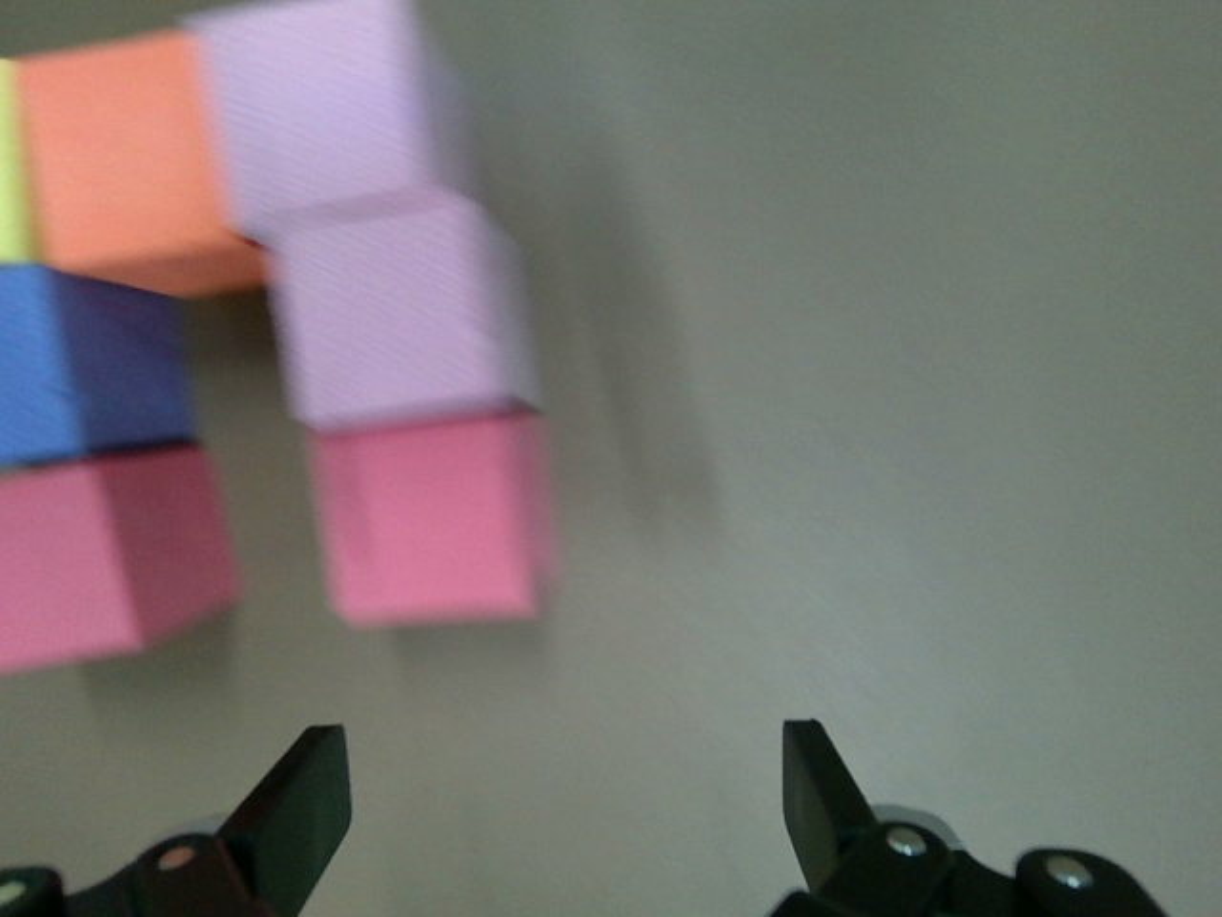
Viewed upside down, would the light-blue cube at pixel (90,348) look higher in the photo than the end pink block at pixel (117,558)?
no
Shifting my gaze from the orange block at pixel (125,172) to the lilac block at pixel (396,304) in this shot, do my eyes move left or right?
right
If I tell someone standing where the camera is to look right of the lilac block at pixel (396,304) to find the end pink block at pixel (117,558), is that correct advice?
no
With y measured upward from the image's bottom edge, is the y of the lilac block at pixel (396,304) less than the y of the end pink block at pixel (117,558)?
no
